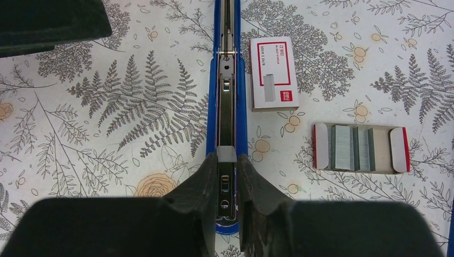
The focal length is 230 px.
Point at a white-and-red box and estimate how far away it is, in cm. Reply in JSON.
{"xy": [274, 85], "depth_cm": 20.1}
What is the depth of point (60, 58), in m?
0.23
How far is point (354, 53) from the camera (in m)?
0.22
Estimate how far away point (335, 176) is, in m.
0.19
